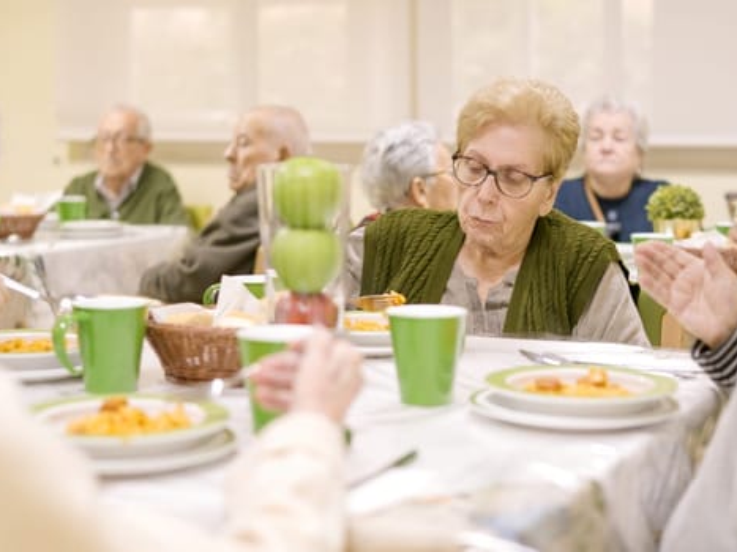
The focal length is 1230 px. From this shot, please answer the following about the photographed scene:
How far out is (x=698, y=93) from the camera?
5.56m

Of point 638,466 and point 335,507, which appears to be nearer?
point 335,507

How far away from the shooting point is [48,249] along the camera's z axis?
4314mm

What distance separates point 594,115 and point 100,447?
4.36 meters

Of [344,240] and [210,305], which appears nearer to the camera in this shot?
[344,240]

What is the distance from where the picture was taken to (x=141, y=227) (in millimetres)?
5492

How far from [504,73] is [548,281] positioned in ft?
12.3

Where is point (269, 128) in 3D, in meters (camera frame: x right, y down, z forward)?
(-0.39, -0.57, 4.80)

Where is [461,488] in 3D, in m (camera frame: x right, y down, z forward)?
(0.10, 0.22, 1.25)

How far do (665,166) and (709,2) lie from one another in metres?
0.78

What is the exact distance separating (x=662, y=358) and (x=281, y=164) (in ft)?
2.46

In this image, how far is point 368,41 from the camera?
623 centimetres

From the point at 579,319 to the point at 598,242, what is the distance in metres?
0.16

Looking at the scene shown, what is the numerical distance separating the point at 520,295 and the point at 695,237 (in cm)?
180

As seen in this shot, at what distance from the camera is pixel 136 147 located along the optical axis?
21.3ft

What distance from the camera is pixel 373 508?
3.89 feet

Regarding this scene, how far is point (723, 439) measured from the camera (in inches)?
53.4

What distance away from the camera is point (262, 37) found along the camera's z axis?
259 inches

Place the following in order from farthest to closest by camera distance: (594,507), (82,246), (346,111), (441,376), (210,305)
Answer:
(346,111)
(82,246)
(210,305)
(441,376)
(594,507)

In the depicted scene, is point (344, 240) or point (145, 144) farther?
point (145, 144)

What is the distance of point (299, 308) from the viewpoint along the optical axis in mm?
1559

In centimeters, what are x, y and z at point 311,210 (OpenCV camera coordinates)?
(-7, -8, 151)

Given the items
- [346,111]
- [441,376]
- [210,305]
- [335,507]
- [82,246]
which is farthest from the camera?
[346,111]
